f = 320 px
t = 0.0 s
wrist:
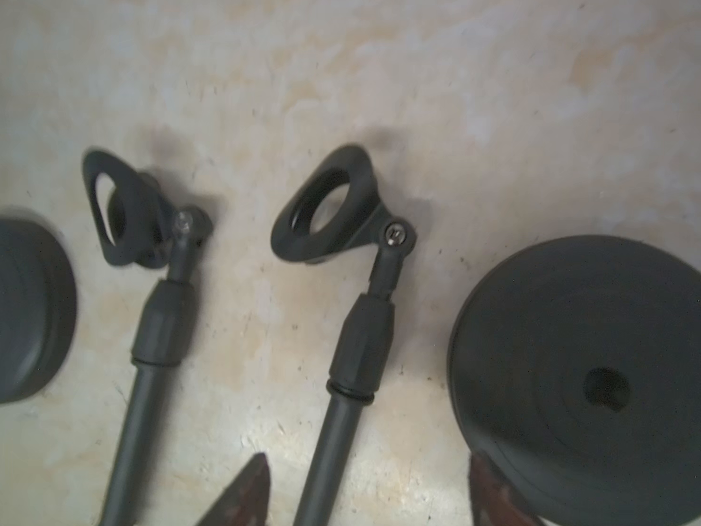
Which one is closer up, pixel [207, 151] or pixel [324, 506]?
I'd say pixel [324, 506].

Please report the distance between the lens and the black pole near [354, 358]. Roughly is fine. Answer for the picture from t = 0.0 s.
The depth is 14 centimetres.

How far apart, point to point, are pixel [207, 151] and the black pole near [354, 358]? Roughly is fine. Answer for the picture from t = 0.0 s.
Around 15 centimetres, point to point.

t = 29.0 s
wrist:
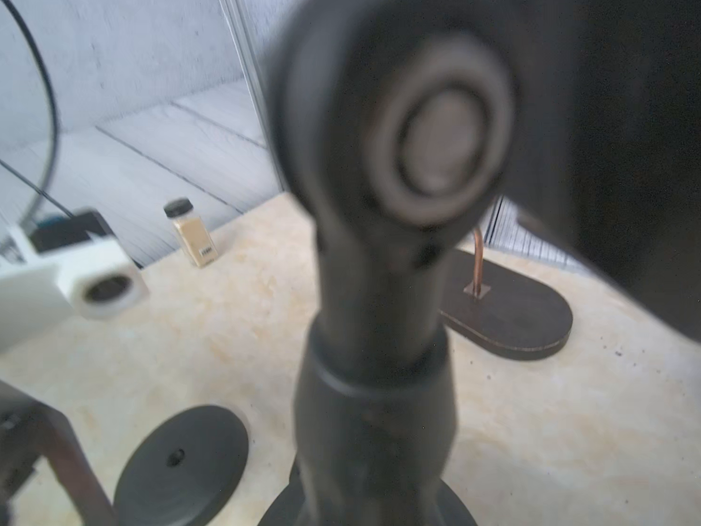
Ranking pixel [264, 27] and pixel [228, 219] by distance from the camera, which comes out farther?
Pixel [228, 219], it's more distant.

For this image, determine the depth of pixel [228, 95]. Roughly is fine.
That's 69 centimetres.

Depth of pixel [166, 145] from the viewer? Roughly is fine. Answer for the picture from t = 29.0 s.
It's roughly 63 centimetres from the lens.

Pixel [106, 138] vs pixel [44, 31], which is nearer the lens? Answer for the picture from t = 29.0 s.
Pixel [44, 31], I think.

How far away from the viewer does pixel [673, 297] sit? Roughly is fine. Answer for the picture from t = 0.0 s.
12 centimetres.

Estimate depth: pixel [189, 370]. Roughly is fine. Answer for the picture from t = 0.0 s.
Around 19 centimetres.

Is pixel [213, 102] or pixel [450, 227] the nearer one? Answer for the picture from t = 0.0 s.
Pixel [450, 227] is nearer.

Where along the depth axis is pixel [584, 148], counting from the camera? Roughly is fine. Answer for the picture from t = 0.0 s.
Maybe 14 centimetres.

